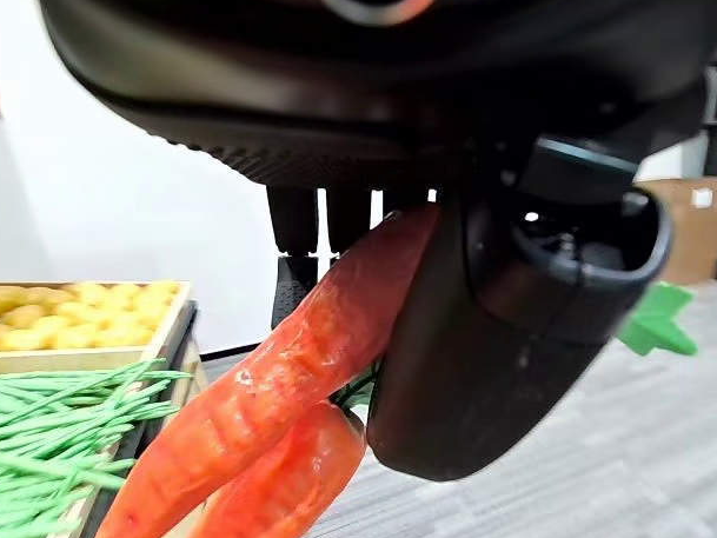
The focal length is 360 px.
[request] How much is the distance from pixel <347, 406> to pixel <311, 146> (inches)? No need to be exact.
[reply] 3
[request] How much is the distance from pixel <508, 412> to pixel <486, 301> (inches)? No need to be exact.
[reply] 1
[request] How much is the distance from pixel <458, 376> to pixel <239, 151> (inches)? No need to be exact.
[reply] 2
[request] What's the front-to-back distance from pixel <566, 303> to pixel <347, 406>, relative to the camera (inches)? No need to be exact.
[reply] 2
[request] What depth does the camera see pixel <239, 151> at (inches)? No need to be exact.
[reply] 3
